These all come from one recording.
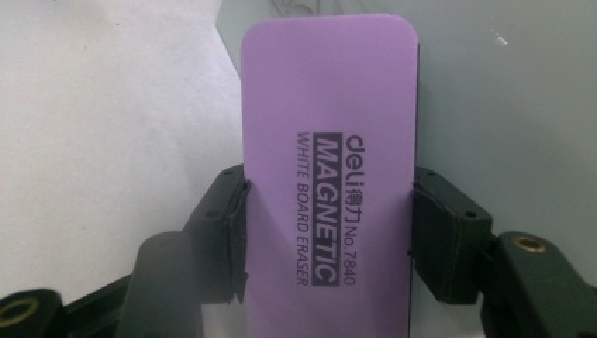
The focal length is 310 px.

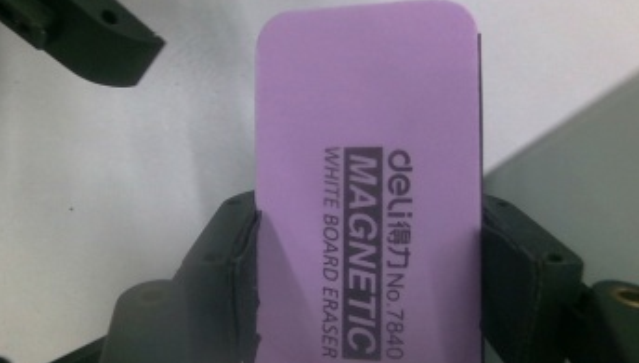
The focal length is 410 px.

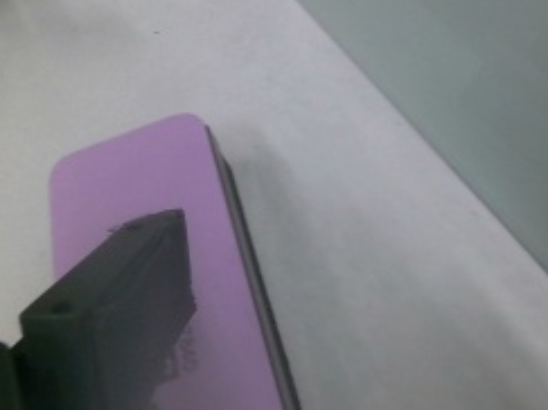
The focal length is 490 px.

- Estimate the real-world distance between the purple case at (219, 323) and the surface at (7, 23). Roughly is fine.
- about 8 in
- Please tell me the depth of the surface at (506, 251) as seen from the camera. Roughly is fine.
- about 5 in
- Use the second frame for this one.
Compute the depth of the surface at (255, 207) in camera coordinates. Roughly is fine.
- about 3 in
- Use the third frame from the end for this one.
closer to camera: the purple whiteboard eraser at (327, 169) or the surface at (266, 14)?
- the purple whiteboard eraser at (327, 169)
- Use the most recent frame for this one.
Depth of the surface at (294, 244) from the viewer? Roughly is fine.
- about 6 in
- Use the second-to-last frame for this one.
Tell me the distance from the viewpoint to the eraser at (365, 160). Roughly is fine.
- about 3 in
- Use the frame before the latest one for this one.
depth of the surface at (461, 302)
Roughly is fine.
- about 3 in
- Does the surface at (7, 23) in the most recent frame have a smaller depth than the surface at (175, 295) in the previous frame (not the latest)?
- no
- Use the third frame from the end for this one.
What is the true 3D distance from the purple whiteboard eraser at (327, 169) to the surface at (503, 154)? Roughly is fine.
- about 2 in
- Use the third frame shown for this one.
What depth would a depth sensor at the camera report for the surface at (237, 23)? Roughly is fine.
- about 8 in
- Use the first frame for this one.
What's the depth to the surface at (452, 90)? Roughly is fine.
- about 4 in
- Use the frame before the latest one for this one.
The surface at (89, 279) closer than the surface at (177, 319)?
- no
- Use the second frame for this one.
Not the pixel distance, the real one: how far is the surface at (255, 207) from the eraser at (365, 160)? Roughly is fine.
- about 1 in
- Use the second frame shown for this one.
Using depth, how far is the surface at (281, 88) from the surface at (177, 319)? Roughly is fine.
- about 2 in
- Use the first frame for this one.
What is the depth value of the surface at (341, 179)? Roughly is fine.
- about 3 in
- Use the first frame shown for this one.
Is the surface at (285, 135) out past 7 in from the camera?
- no
